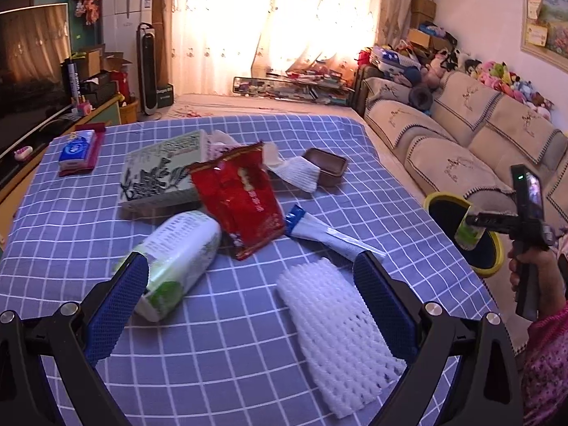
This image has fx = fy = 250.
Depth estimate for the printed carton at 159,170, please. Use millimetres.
276mm
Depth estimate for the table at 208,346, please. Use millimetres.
180mm
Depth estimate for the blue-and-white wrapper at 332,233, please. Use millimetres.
257mm
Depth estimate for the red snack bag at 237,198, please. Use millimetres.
253mm
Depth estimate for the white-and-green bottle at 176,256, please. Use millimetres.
194mm
